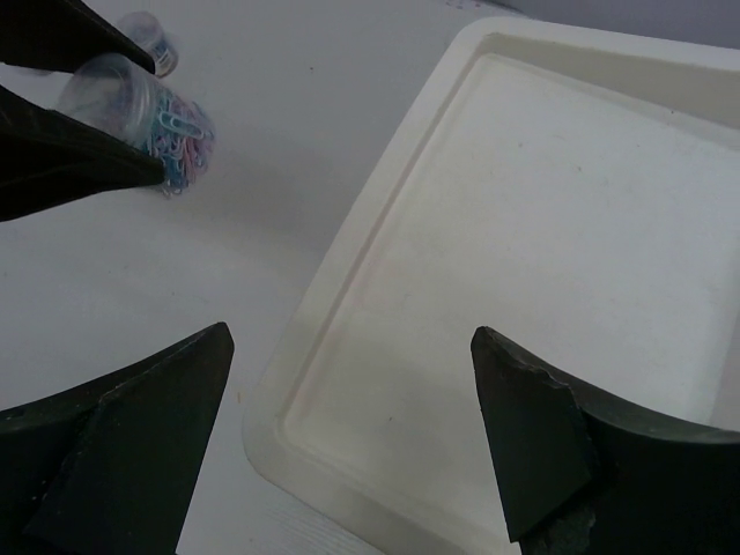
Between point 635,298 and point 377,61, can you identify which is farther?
point 377,61

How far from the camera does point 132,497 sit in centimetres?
8.9

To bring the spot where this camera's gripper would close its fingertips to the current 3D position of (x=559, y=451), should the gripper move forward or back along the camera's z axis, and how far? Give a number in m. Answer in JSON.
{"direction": "back", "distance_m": 0.066}

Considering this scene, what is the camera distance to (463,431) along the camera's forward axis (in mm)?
194

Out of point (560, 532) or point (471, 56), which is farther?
point (471, 56)

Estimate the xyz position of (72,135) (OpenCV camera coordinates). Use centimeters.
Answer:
(-11.9, -5.9, 17.9)

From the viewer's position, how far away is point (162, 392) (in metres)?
0.101

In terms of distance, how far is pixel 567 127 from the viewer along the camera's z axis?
9.48 inches

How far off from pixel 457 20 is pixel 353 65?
0.496 ft

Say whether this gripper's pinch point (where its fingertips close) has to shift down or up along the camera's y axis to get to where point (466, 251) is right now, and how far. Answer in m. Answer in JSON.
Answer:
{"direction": "up", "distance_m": 0.033}

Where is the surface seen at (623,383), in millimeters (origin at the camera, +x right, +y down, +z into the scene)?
(110, 43, 195)

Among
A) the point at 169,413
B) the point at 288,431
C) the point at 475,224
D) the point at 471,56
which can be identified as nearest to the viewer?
the point at 169,413

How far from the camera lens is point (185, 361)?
0.114 m

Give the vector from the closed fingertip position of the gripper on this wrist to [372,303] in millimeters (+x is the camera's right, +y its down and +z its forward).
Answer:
(8, -7, 67)

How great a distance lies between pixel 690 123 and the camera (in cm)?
23.6

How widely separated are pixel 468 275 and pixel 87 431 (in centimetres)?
17.3

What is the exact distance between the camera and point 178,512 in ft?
0.363

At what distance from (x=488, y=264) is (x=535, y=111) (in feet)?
0.312

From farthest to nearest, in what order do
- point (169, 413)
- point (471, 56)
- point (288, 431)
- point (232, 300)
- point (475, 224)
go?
point (232, 300), point (471, 56), point (475, 224), point (288, 431), point (169, 413)

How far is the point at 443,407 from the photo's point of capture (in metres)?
0.198

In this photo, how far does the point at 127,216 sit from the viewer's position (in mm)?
520

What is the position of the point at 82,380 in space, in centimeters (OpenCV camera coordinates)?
(-29.6, 9.9, 46.1)

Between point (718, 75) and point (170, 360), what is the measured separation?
0.269m

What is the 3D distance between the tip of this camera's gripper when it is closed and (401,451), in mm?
73

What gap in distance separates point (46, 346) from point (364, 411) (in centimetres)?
43.9

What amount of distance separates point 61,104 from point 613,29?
61.4 cm

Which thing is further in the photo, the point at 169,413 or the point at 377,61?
the point at 377,61
